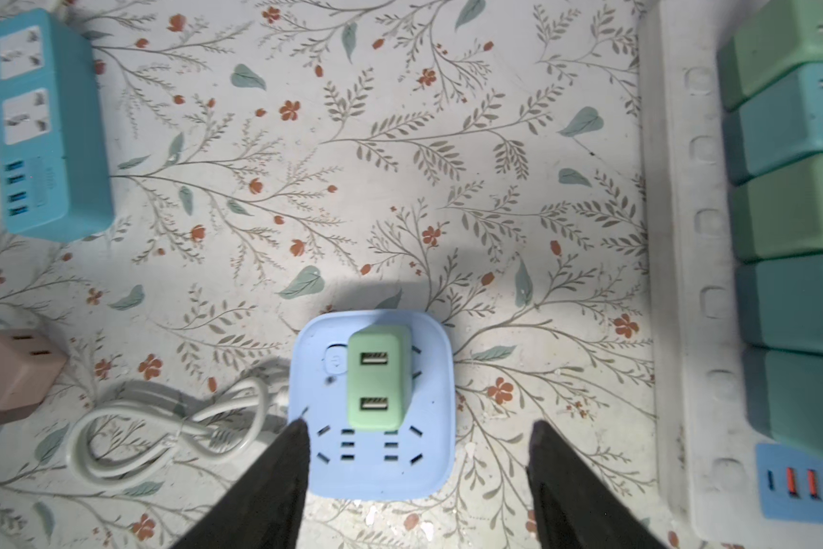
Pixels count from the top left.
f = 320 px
**If someone said the light-blue square socket block located at x=57, y=202 is nearer the camera than the green plug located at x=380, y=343, would they be right or wrong? Answer in JSON.**
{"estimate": "wrong"}

**If the green plug gets picked up only if it is not closer to the camera than the light-blue square socket block located at x=57, y=202, does the green plug get picked up? Answer in JSON.**
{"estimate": "no"}

**If the light-blue square socket block located at x=57, y=202 and the white power strip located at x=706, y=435 were accidentally swapped, on which side of the white power strip would the light-blue square socket block located at x=57, y=202 then be, right or left? Answer in JSON.**
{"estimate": "right"}

**With x increasing toward the image's left edge, which of the green plug or the light-blue square socket block located at x=57, y=202 has the smaller x? Answer in JSON.**
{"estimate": "the green plug"}

**If this photo were turned upside down, would the green plug show up to the right or left of the white power strip? Answer in JSON.**
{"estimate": "right"}

